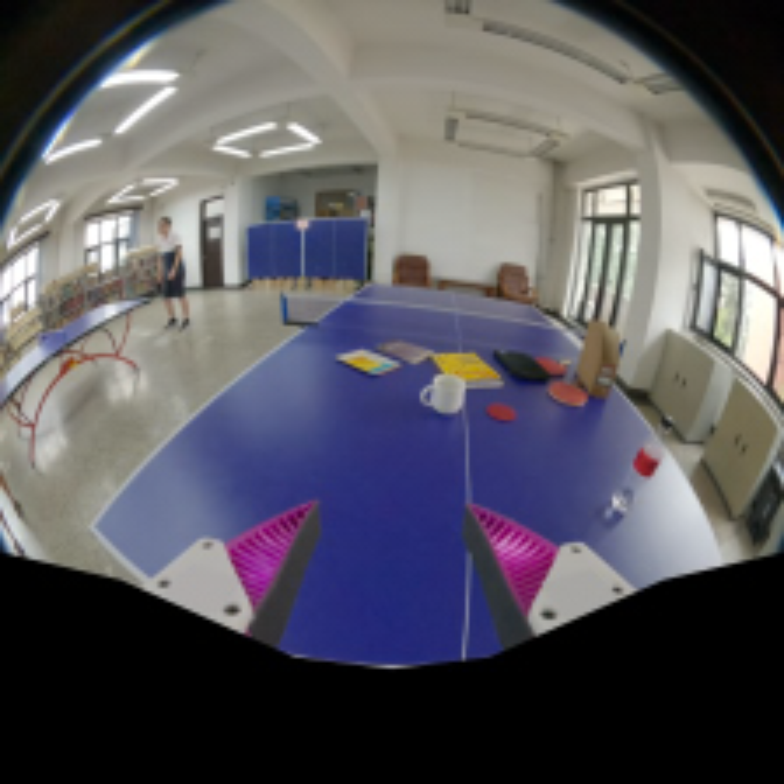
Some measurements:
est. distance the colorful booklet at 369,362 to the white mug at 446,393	40.5 centimeters.
